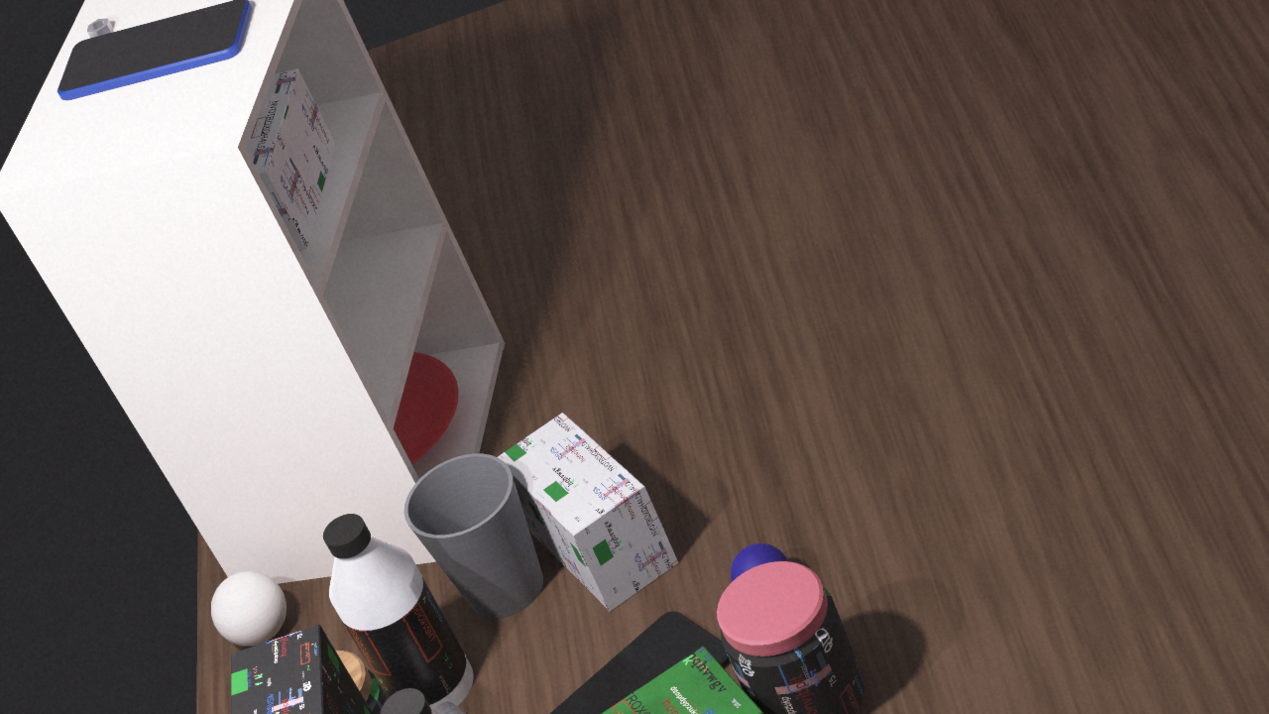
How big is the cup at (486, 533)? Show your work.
Real size: about 12.2 cm
Edge pixels: (435, 466), (536, 597)
Size in pixels = sqrt((536 - 435)^2 + (597 - 466)^2) = 165 px
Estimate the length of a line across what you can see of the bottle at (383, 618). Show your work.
Real size: about 6.2 cm
Edge pixels: (351, 636), (430, 593)
Size in pixels = sqrt((430 - 351)^2 + (636 - 593)^2) = 90 px
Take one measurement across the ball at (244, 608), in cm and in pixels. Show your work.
Real size: about 5.5 cm
Edge pixels: (211, 608), (286, 608)
Size in pixels = 286 - 211 = 75 px
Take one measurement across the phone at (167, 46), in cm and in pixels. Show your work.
Real size: about 14.3 cm
Edge pixels: (62, 74), (247, 25)
Size in pixels = sqrt((247 - 62)^2 + (74 - 25)^2) = 191 px
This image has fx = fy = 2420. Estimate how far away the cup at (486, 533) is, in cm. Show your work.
Distance = focal length * real size / size in pixels = 2420 * 12.2 / 165 = 178.9 cm
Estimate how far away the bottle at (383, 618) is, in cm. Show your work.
Distance = focal length * real size / size in pixels = 2420 * 6.2 / 90 = 166.7 cm
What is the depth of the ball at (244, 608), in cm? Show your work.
Distance = focal length * real size / size in pixels = 2420 * 5.5 / 75 = 177.5 cm
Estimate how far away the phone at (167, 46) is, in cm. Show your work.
Distance = focal length * real size / size in pixels = 2420 * 14.3 / 191 = 181.2 cm
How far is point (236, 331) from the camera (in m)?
1.711
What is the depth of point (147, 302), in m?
1.702
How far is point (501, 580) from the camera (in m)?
1.754
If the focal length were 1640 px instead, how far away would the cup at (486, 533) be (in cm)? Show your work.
Distance = focal length * real size / size in pixels = 1640 * 12.2 / 165 = 121.3 cm
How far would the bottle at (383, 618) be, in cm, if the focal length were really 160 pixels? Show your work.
Distance = focal length * real size / size in pixels = 160 * 6.2 / 90 = 11.0 cm
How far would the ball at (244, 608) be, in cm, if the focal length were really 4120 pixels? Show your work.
Distance = focal length * real size / size in pixels = 4120 * 5.5 / 75 = 302.1 cm
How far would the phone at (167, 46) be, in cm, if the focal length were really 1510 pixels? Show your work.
Distance = focal length * real size / size in pixels = 1510 * 14.3 / 191 = 113.1 cm
